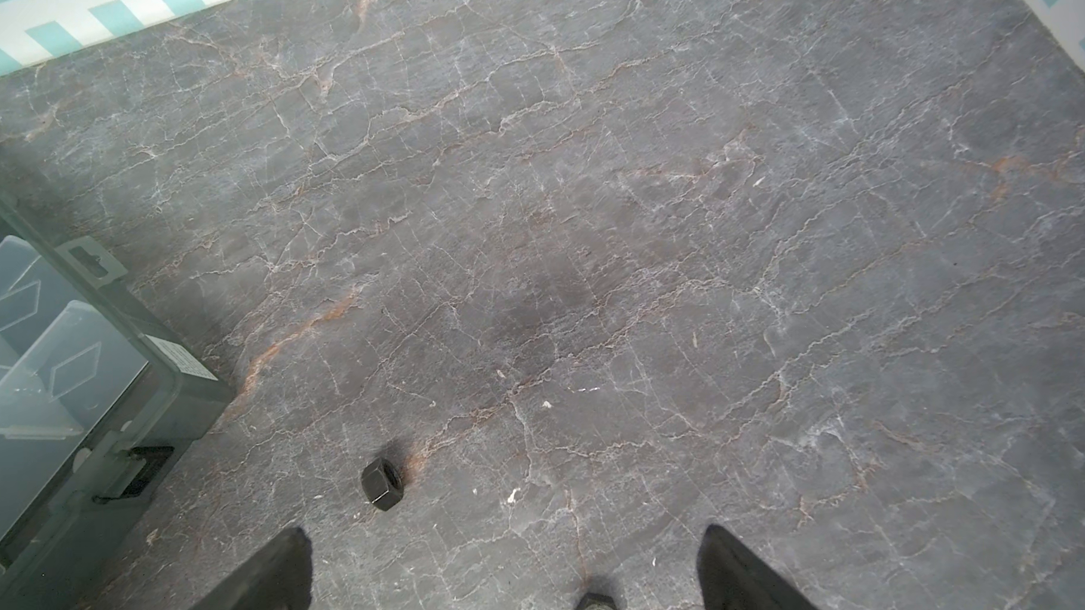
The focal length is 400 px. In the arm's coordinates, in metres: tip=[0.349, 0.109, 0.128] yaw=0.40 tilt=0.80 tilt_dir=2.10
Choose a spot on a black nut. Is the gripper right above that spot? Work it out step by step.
Black nut: at (380, 478)
Going straight down, the gripper lands at: (531, 509)
Error right in the picture ≈ -0.072 m
Error up in the picture ≈ 0.015 m
Picture right, in the arm's axes = (cos(yaw), sin(yaw)) = (cos(0.40), sin(0.40)) = (0.921, 0.389)
Picture up, in the arm's axes = (-sin(yaw), cos(yaw)) = (-0.389, 0.921)
Move = error right · picture right + error up · picture up = -0.072 · (0.921, 0.389) + 0.015 · (-0.389, 0.921) = (-0.072, -0.014) m
Target = tip + move = (0.349, 0.109) + (-0.072, -0.014) = (0.277, 0.095) m
Length of the move = √((-0.072)² + (-0.014)²) = 0.073 m
Lined up (within 0.02 m)? 0.073 ≥ 0.02, so no
